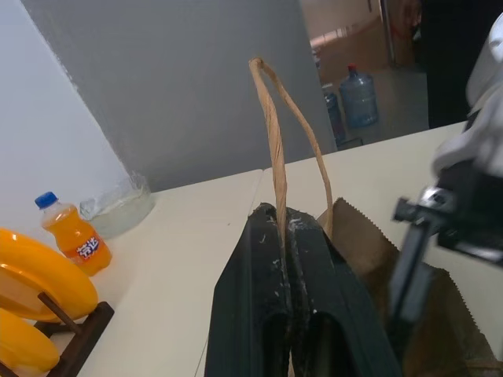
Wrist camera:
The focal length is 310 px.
Operator: what length is the bottle at 77,239
Robot: 14.9 centimeters
